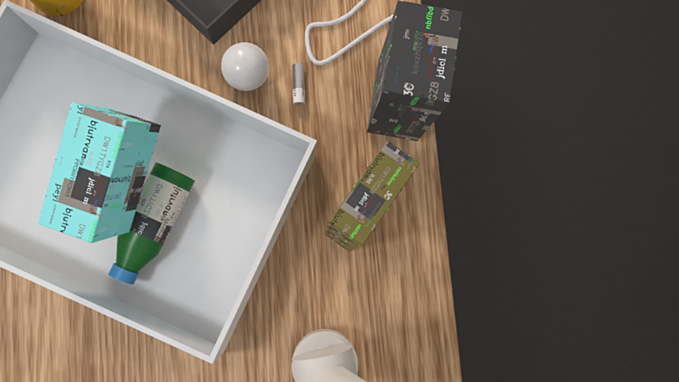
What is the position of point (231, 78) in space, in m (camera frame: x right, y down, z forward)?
(-0.126, -0.132, 0.651)

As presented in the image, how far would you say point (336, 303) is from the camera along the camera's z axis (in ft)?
2.177

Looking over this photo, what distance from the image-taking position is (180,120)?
68.2 cm

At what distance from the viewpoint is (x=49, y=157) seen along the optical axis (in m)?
0.667

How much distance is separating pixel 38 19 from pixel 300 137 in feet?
1.045

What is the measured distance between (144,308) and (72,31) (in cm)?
32.2

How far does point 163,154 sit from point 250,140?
0.348 ft

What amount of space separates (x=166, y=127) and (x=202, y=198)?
0.325 feet

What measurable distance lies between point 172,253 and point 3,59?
0.980 feet

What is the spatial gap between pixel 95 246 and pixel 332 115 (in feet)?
1.059

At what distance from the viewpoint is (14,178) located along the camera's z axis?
26.05 inches

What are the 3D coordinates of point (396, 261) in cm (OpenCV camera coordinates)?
(6.9, 8.5, 67.4)

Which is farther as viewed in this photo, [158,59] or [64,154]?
[158,59]

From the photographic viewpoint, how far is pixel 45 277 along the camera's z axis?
596mm

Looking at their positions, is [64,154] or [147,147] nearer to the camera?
[64,154]

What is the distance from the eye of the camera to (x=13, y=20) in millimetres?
636

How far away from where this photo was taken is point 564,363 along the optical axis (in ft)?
4.519

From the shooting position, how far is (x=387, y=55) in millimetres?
557

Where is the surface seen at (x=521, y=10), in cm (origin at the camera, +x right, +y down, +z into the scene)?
(49.2, -48.8, 150.3)

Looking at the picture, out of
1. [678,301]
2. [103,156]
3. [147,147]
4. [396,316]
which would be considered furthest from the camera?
[678,301]

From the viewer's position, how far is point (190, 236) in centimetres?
66.3

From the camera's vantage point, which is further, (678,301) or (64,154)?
(678,301)

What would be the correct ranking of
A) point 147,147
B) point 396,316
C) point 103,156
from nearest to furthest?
1. point 103,156
2. point 147,147
3. point 396,316
